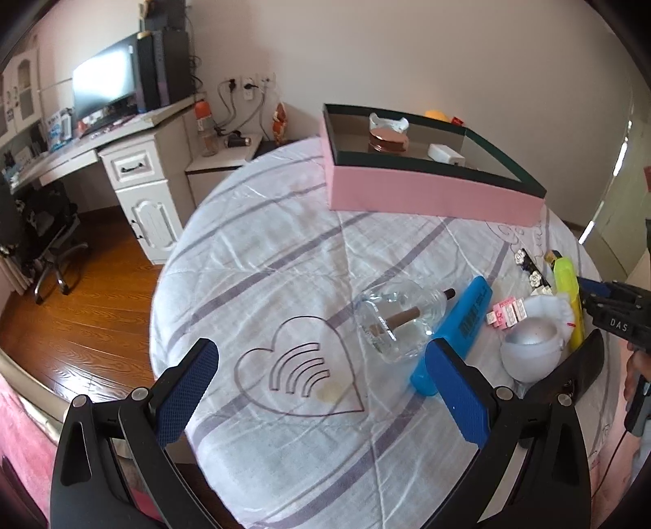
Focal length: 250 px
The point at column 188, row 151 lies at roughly 93.0cm from the camera.
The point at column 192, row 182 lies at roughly 97.6cm from the camera.
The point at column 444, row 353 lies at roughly 9.1cm from the camera.
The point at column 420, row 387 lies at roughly 11.7cm from the camera.
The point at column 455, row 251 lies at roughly 20.3cm from the camera.
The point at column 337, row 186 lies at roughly 21.8cm from the camera.
